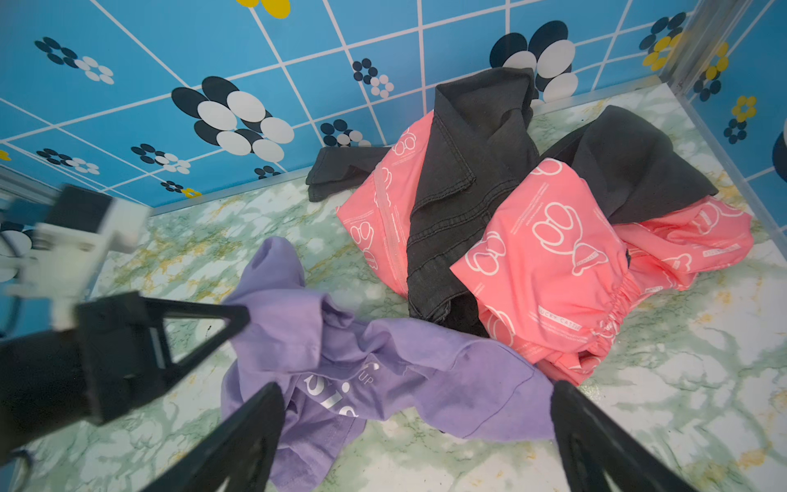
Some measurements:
Hey, is the lavender cloth near x=353, y=371 within 10 cm of your fingertips right now?
No.
How big is the gap between the gripper tips and the salmon-pink garment near x=375, y=212 in centimetres? Just the number.
31.9
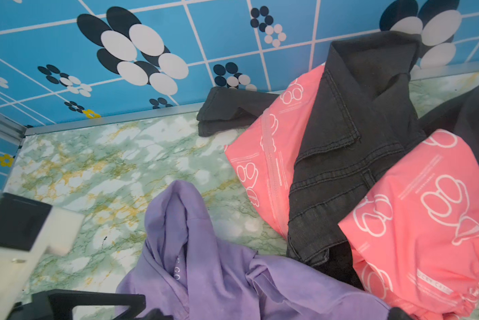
Hey, is the dark grey-black garment near x=232, y=109 within 30 cm of your fingertips right now?
No.
How big is the gap between the gripper tips and the lavender cloth near x=234, y=295 in centimetres? Just the number.
23.0
